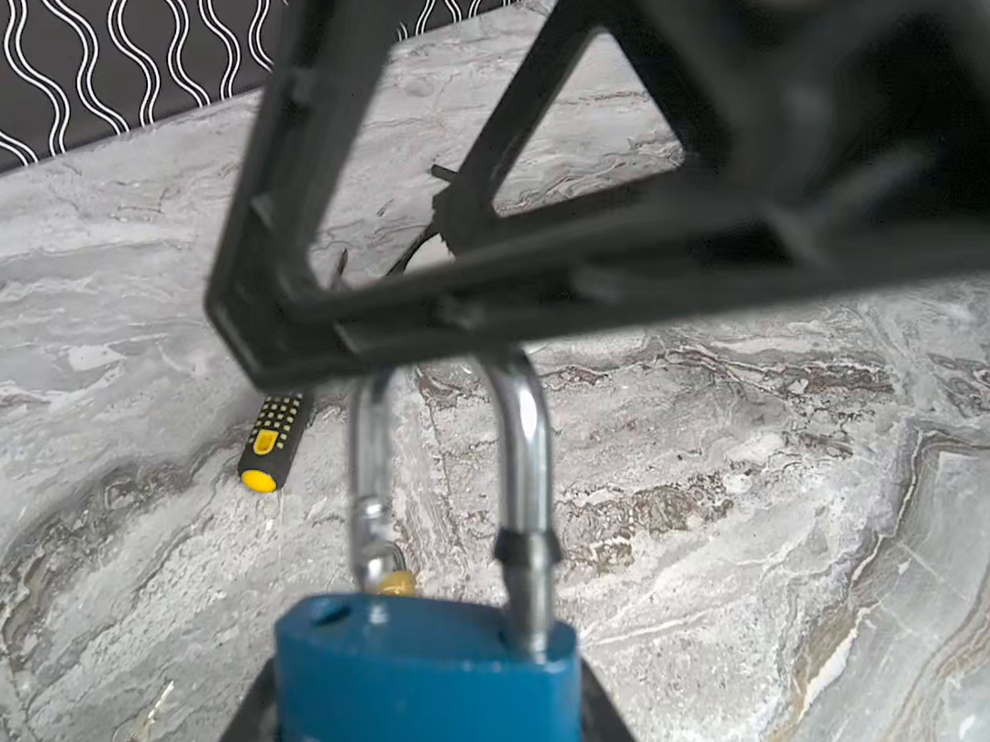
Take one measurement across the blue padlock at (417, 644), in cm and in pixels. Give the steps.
Real span ~ 3.7 cm
Opposite edges: (275, 644), (576, 644)
Apparent span = 576 - 275 = 301 px
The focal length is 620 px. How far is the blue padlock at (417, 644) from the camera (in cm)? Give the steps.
Distance from the camera = focal length * real span / apparent span = 620 * 3.7 / 301 = 7.6 cm
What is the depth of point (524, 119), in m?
0.151
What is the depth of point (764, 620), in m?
0.309
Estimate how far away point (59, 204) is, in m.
0.485
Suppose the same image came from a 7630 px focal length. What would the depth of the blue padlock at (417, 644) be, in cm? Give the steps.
Distance from the camera = focal length * real span / apparent span = 7630 * 3.7 / 301 = 93.8 cm
